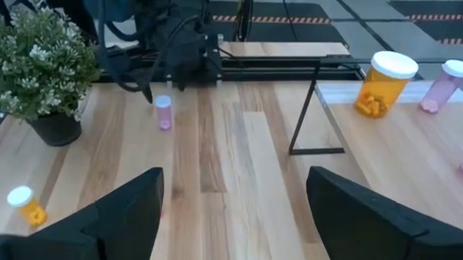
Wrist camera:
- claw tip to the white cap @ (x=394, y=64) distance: 0.288 metres
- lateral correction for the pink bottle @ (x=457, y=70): 0.261 metres right
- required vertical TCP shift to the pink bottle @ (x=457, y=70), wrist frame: 0.008 metres up
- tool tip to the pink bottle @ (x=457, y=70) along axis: 0.220 metres
